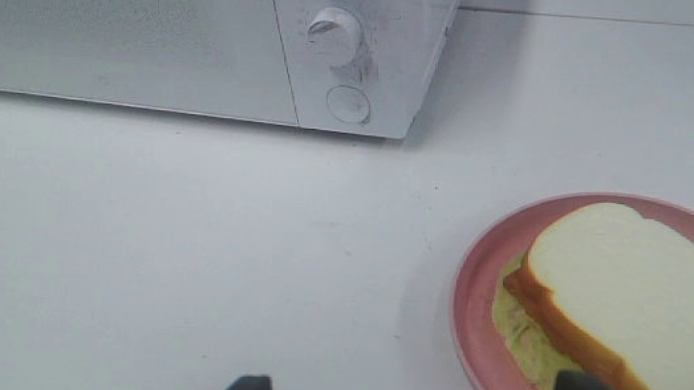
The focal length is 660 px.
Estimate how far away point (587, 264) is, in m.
0.397
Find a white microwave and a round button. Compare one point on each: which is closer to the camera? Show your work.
White microwave: pixel (325, 43), depth ~ 46.7 cm
Round button: pixel (349, 108), depth ~ 52.7 cm
Compare the depths: 46.7 < 52.7
Closer to the camera: white microwave
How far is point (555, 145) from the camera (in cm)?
55.7
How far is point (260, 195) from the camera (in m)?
0.524
